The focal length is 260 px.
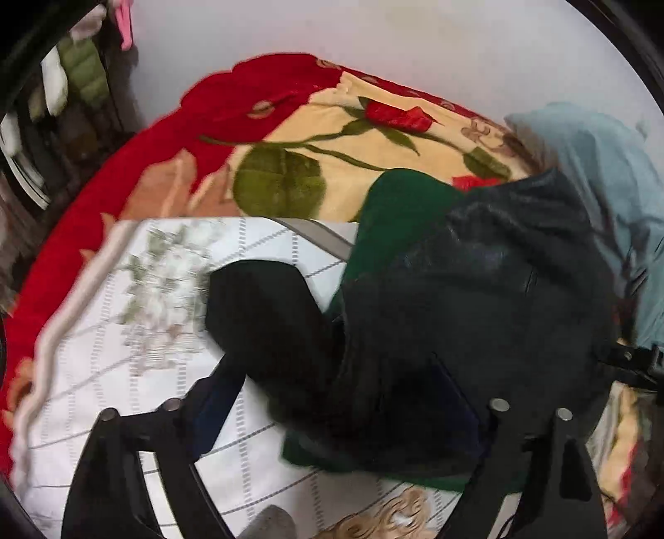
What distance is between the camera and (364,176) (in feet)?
1.158

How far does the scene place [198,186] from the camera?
1.000 feet

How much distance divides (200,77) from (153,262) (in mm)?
986

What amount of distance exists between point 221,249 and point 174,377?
145 mm

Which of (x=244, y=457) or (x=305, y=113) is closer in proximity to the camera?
(x=244, y=457)

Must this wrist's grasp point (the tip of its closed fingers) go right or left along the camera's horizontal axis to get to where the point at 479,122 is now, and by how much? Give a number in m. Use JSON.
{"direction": "right", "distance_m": 0.414}

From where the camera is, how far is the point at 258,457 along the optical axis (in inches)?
6.82

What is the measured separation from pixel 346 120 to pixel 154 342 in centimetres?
48.9

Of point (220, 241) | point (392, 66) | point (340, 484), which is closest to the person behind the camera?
point (340, 484)

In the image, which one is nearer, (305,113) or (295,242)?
(295,242)

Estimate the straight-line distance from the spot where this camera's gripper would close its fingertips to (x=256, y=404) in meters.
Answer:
0.120

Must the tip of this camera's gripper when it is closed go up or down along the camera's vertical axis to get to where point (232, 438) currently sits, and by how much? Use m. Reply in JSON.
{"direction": "down", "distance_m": 0.104}

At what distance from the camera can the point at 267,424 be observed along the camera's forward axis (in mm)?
188

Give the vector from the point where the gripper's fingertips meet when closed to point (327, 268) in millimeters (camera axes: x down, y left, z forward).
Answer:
(-45, 8, 136)

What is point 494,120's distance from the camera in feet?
1.844

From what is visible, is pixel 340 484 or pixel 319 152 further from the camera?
pixel 319 152

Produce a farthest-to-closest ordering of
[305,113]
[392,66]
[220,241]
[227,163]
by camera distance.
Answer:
[392,66]
[305,113]
[227,163]
[220,241]

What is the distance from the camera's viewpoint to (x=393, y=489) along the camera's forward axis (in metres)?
0.168

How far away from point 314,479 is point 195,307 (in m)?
0.197

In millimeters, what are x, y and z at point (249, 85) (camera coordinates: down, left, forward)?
(-479, 212, 477)

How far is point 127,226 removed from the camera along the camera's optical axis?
10.09 inches

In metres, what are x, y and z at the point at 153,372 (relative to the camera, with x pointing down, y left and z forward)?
(0.091, 0.178, 0.192)

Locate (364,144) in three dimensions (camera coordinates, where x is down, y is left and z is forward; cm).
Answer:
(-23.5, -5.1, 40.3)

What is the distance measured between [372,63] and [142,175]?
68.7 centimetres

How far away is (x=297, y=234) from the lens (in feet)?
0.933

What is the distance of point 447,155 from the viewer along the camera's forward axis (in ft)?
1.430

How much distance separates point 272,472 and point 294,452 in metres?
0.032
